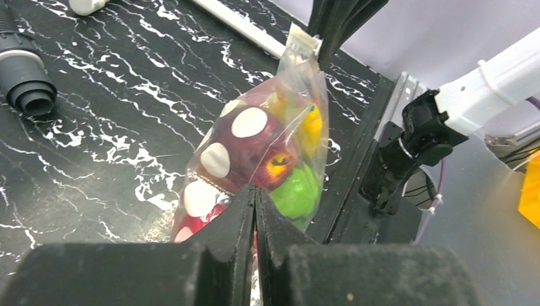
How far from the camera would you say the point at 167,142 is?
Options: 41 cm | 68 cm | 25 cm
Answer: 41 cm
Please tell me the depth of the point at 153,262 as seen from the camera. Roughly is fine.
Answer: 3 cm
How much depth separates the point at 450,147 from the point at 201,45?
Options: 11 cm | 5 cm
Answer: 11 cm
